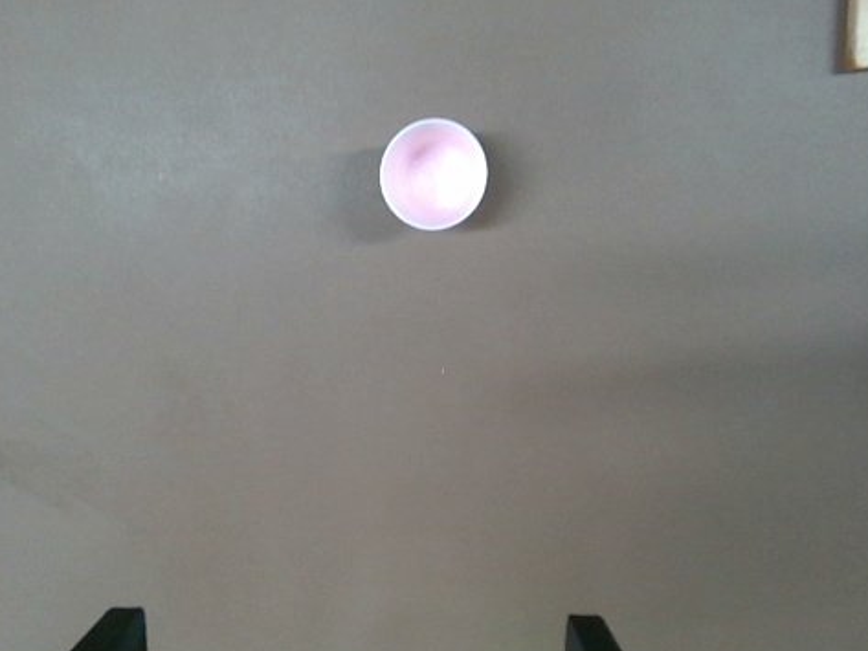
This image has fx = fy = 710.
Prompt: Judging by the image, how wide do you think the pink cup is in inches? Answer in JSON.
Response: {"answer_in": 3.2}

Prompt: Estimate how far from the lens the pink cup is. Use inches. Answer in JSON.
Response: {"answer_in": 21.6}

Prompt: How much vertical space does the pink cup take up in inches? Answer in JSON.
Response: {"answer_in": 2.4}

